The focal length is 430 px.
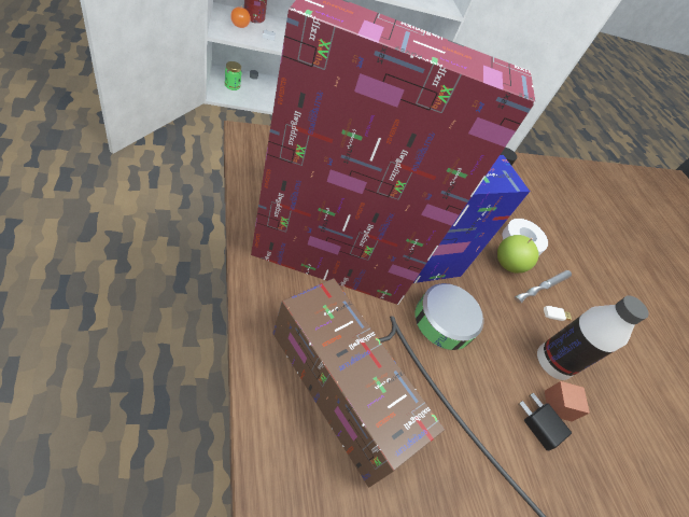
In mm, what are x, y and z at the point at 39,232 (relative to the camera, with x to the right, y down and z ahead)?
(-829, -72, 1177)

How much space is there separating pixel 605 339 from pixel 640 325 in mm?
244

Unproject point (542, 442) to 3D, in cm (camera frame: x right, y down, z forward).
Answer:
(23.2, 21.5, 50.9)

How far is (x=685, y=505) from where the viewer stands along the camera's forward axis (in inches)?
20.20

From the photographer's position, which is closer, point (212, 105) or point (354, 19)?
point (354, 19)

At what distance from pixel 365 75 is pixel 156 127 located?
1.385 meters

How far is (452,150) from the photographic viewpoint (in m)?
0.392

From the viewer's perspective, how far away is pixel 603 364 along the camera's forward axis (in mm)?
613

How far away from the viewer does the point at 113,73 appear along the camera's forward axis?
1.241m

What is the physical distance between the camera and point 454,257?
1.929 ft

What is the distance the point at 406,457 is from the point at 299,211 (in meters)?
0.274

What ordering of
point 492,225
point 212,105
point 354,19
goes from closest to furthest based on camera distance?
point 354,19, point 492,225, point 212,105

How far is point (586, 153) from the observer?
7.396ft

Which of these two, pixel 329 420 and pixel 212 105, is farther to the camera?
pixel 212 105

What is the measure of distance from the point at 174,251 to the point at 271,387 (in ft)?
2.940

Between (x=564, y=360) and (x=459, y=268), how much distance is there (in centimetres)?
17.7

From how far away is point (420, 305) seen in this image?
1.846ft

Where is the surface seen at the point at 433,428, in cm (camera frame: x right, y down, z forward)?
(8.4, 16.1, 41.1)

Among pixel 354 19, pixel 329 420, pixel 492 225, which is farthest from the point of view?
pixel 492 225

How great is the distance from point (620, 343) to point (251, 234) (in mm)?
473

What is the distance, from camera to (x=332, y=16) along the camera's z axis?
0.341 meters

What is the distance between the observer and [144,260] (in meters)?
1.209
